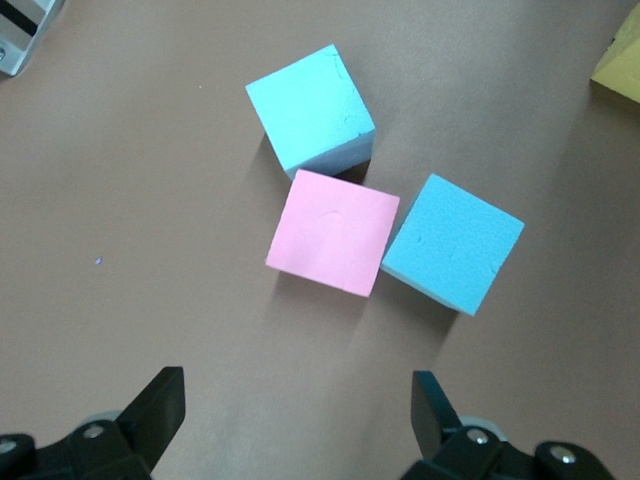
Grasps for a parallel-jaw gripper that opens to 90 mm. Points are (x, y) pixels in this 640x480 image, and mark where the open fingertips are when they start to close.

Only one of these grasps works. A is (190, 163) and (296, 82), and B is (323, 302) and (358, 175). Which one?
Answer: B

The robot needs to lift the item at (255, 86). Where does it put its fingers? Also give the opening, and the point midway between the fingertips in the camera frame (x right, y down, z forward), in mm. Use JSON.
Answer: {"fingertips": [[278, 281], [376, 184]], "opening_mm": 90, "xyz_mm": [3, -7, 253]}

